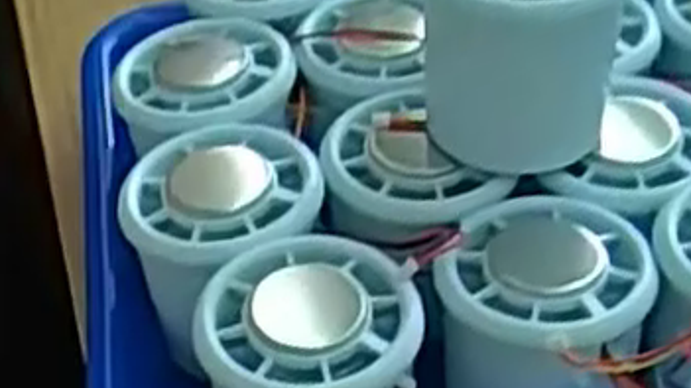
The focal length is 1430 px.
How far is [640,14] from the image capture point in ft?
1.47

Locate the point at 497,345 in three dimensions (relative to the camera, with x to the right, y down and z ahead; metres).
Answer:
(0.038, 0.038, 0.357)

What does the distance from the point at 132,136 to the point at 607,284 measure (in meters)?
0.15

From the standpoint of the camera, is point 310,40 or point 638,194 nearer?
point 638,194

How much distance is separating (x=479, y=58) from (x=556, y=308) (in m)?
0.07

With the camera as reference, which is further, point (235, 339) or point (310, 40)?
point (310, 40)

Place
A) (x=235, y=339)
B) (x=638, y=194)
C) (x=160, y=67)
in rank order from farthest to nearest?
(x=160, y=67) → (x=638, y=194) → (x=235, y=339)

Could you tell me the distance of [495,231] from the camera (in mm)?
381

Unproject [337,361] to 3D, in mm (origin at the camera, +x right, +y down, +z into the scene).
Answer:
(-2, 41, 346)

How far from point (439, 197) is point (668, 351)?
0.248 ft

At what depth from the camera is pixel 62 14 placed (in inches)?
27.48

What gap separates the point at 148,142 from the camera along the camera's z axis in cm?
42.3

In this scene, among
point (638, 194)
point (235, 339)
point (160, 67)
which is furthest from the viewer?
point (160, 67)

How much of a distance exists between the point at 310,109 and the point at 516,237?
0.294ft

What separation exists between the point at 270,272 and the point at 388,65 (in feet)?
0.30

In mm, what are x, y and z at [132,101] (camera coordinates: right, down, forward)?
(-63, -27, 428)

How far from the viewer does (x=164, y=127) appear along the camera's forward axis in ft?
1.38

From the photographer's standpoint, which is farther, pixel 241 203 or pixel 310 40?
pixel 310 40

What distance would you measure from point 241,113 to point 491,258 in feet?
0.31

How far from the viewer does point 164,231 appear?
39.0cm

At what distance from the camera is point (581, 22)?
36.5 centimetres

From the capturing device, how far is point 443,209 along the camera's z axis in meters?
0.39

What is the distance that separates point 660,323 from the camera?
357 mm
